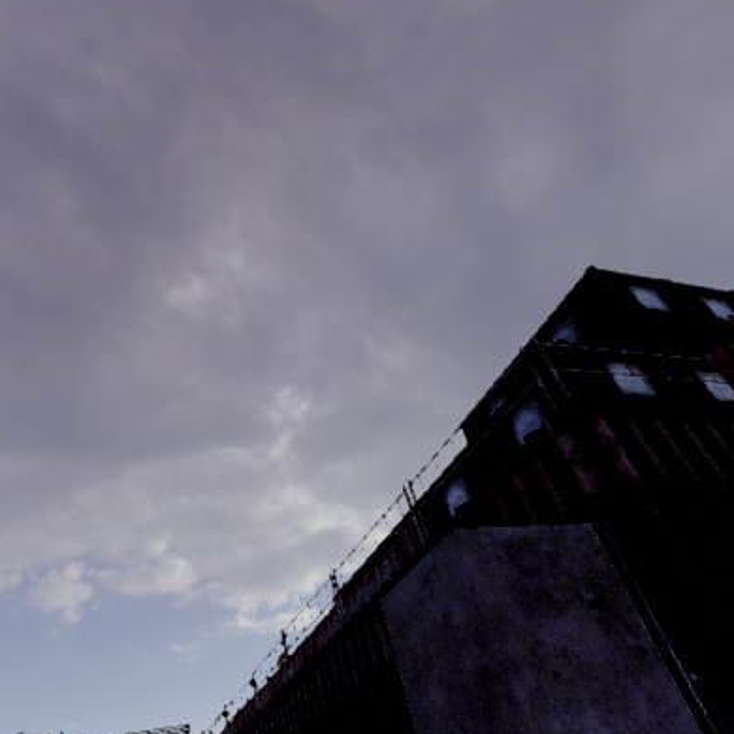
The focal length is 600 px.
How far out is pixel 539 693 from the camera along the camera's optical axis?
1.76 meters

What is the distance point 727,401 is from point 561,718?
495 inches

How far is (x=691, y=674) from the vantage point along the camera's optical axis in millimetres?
6260

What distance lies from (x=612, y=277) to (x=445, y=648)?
1394 centimetres

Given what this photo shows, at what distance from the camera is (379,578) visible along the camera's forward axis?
16.9 m

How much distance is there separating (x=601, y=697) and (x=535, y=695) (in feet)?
0.75

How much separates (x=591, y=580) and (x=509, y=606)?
38cm

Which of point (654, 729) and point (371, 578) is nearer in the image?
point (654, 729)

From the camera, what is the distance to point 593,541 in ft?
7.42

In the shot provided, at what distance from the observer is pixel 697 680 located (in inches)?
244

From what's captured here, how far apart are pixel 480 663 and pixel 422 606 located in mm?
336

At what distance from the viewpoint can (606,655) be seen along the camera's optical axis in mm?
1947

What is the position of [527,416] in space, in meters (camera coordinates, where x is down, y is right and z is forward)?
(0.98, 3.09, 12.17)

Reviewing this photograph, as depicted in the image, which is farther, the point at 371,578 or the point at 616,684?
the point at 371,578

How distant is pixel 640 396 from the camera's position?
11445mm

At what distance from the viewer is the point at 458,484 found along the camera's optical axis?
45.9ft

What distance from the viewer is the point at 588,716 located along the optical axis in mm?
1780

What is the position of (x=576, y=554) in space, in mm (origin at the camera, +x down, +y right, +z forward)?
(655, 721, 2184)

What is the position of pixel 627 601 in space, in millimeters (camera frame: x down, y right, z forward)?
(795, 871, 2133)

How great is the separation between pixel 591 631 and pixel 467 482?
1191cm
